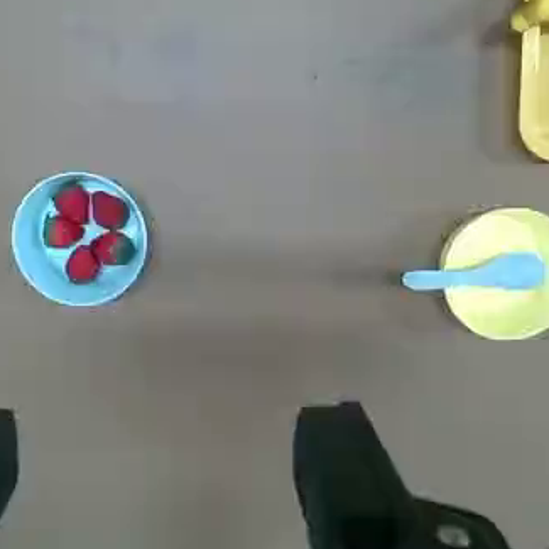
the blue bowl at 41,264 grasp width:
4.7 inches
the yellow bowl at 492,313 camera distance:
23.1 inches
